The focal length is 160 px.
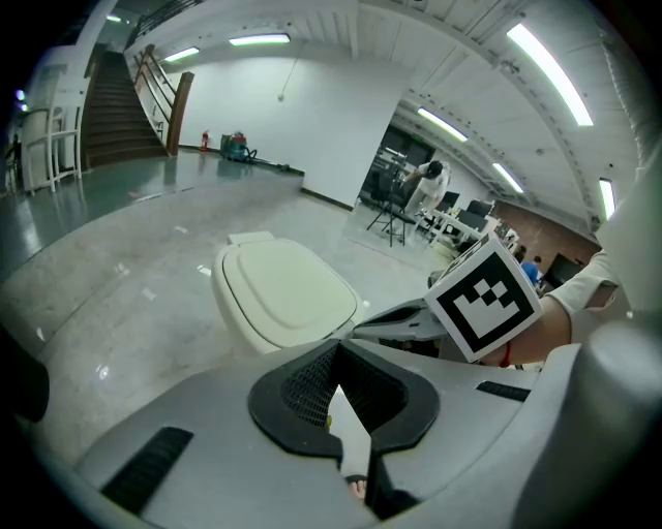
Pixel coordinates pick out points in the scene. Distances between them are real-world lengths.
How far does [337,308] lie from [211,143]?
411.7 centimetres

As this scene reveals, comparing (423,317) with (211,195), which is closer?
(423,317)

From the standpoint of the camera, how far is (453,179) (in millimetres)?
3610

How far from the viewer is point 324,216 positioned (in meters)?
1.945

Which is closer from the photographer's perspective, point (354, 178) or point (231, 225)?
point (231, 225)

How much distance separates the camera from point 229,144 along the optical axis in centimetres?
180.6

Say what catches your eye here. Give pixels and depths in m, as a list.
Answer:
- trash bin (235, 315): 0.170 m

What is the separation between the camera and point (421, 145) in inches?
137.23

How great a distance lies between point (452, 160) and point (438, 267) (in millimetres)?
3797

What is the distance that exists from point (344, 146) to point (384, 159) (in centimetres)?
230.5

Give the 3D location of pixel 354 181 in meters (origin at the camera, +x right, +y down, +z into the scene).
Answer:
(0.353, -1.426, 2.515)

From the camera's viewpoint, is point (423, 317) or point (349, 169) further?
point (349, 169)

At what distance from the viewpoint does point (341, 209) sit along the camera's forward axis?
2.646 m

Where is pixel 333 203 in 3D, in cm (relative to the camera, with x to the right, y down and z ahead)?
(-0.5, -110.5, 274.2)

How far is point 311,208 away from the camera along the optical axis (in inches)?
81.28

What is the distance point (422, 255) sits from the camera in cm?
217.6

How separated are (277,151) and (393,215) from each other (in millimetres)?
2284

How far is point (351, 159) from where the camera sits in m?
2.335
